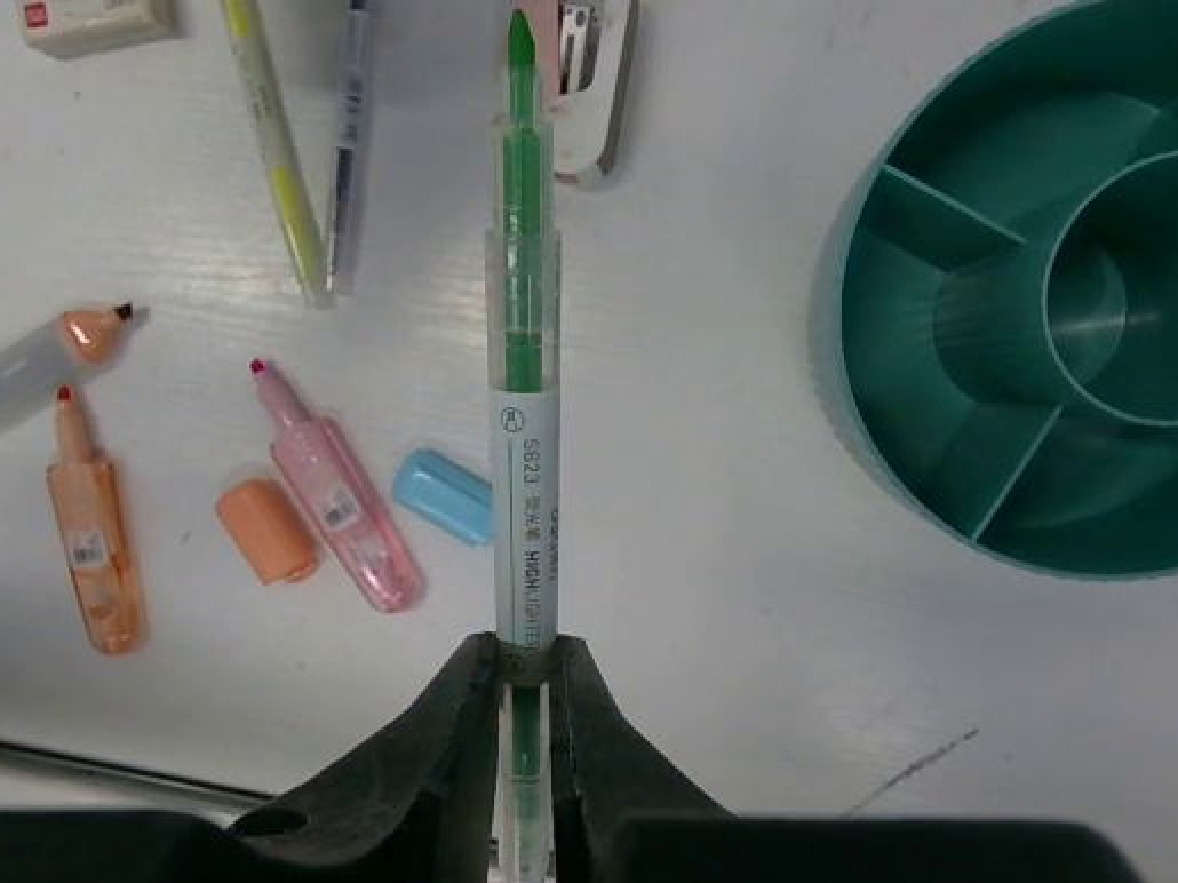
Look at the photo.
width of the pink highlighter at pixel column 330, row 481? Round it. About 3 cm.
what is distance of the pink highlighter at pixel column 330, row 481 to the camera
Round it. About 35 cm.
how far between the orange cap at pixel column 268, row 527 and the blue cap at pixel column 442, row 495
Round it. About 7 cm.
Any idea how far the pink highlighter at pixel column 330, row 481 is from the green highlighter pen at pixel column 522, row 438? Round it. About 25 cm.
How broad is the orange highlighter at pixel column 94, row 527? Round it. About 3 cm.
How long is the pink highlighter at pixel column 330, row 481? Round it. About 11 cm.
